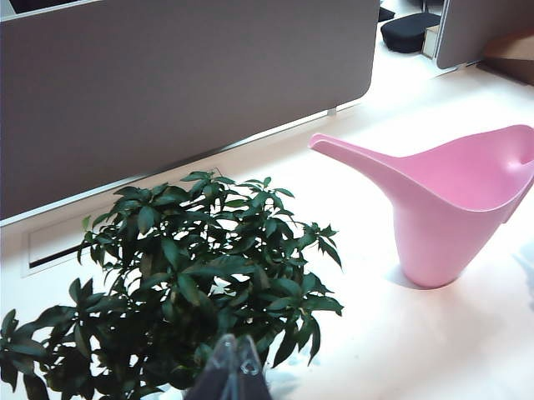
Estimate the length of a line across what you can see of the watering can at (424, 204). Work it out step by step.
Physical span: about 20.0 cm
Endpoints: (422, 152), (428, 286)
Apparent span = sqrt((428 - 422)^2 + (286 - 152)^2) = 134 px
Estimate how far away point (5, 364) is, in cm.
25.4
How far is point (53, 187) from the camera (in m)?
0.729
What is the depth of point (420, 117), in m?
0.889
